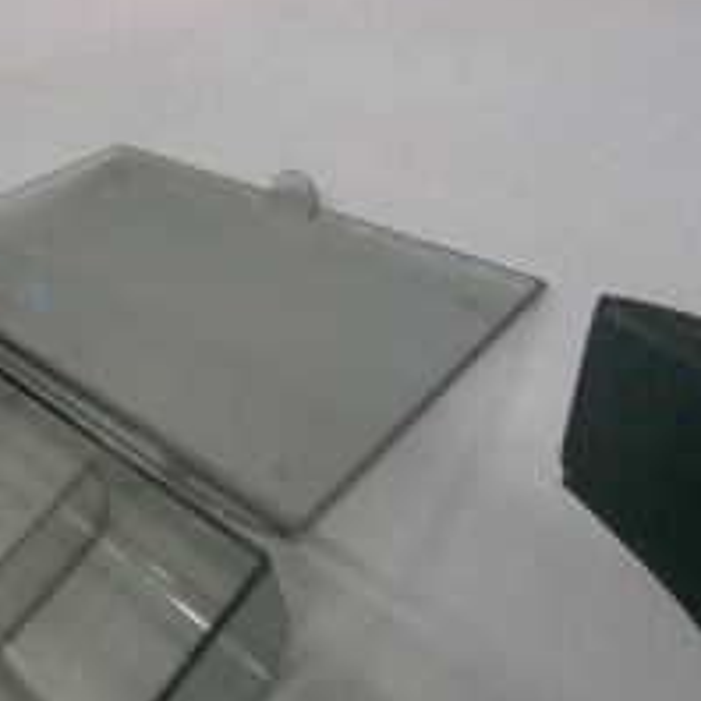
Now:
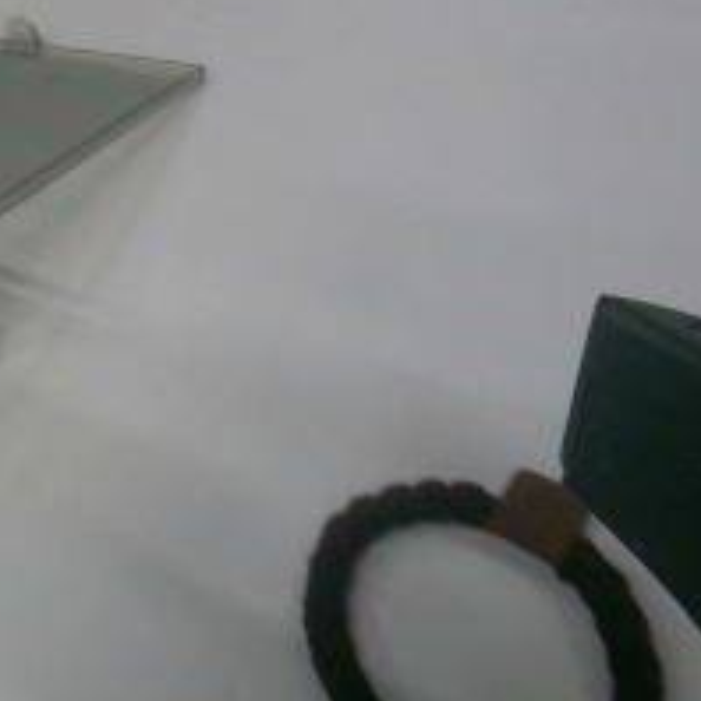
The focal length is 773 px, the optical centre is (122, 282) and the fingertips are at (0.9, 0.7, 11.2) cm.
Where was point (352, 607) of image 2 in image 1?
out of view
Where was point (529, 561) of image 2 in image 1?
out of view
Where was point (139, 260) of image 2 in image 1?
[480, 553]
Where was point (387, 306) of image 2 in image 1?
out of view
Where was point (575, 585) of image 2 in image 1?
out of view
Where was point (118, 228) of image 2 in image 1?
[445, 496]
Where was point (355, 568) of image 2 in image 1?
out of view
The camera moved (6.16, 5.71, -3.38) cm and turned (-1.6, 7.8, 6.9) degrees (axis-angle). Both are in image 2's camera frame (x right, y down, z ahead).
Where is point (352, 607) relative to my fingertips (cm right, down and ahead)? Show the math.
Match in image 1: out of view, so can't triangulate
Estimated depth ≈ 15.1 cm
Right of the camera = (x − centre x) × depth / focal length = (352 − 122) × 15.1 / 773 = 4.5 cm
Down from the camera = (y − centre y) × depth / focal length = (607 − 282) × 15.1 / 773 = 6.3 cm
From the fingertips = (right, down, depth) − fingertips = (4.5, 6.3, 15.1) − (0.9, 0.7, 11.2) = (3.6, 5.6, 3.9) cm
Between the fingers? no
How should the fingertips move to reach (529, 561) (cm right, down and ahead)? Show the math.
Match in image 1: out of view, so can't triangulate
Estimated depth ≈ 14.7 cm
Right of the camera = (x − centre x) × depth / focal length = (529 − 122) × 14.7 / 773 = 7.7 cm
Down from the camera = (y − centre y) × depth / focal length = (561 − 282) × 14.7 / 773 = 5.3 cm
From the fingertips = (right, down, depth) − fingertips = (7.7, 5.3, 14.7) − (0.9, 0.7, 11.2) = (6.8, 4.6, 3.5) cm
Between the fingers? no
